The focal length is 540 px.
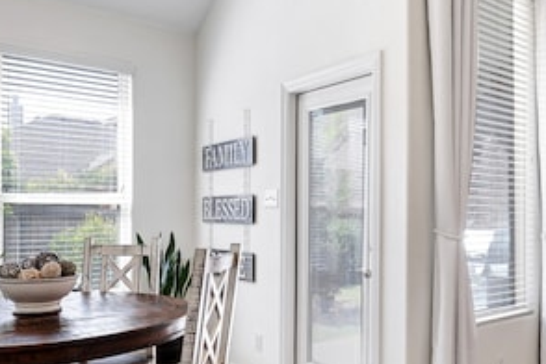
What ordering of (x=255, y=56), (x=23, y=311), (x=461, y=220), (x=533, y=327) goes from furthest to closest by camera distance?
(x=255, y=56) → (x=533, y=327) → (x=461, y=220) → (x=23, y=311)

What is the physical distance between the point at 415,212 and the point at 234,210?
5.42 feet

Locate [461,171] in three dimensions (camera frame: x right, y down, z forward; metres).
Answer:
(1.00, -0.05, 2.75)

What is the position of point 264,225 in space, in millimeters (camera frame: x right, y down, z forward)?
(-39, 305, 3730)

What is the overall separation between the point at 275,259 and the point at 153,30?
2239 millimetres

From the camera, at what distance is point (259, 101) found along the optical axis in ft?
12.8

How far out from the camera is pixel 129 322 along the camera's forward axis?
2.13 m

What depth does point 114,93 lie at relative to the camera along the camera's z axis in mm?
4484

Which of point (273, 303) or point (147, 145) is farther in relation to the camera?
point (147, 145)

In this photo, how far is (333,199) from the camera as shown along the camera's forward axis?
332 centimetres

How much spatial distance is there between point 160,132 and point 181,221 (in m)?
0.75

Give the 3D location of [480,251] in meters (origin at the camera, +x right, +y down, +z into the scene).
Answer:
(1.23, 0.41, 3.07)

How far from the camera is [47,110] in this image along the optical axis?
4200mm

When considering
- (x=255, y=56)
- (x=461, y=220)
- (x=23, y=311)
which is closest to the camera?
(x=23, y=311)

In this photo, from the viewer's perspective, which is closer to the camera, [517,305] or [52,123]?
[517,305]

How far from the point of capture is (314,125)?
350 centimetres

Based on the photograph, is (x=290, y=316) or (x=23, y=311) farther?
(x=290, y=316)

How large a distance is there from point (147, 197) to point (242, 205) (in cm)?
97

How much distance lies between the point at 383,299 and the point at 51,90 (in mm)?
2897

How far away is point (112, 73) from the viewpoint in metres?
4.47

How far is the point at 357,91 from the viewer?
312 centimetres

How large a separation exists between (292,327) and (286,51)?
1812mm

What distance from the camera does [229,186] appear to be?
13.7 feet
